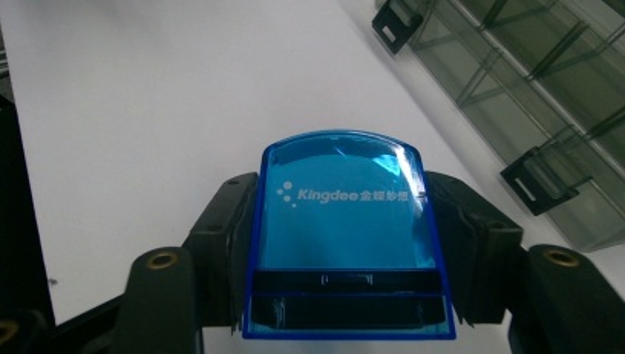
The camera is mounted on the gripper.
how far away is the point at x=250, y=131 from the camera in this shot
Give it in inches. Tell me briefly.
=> About 6.8 inches.
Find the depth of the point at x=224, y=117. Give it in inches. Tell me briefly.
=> That's 6.8 inches.
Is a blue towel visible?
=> no
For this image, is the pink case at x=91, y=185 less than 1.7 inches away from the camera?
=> I can't find the pink case in this picture.
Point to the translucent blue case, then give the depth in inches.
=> x=340, y=193, 3.5 inches
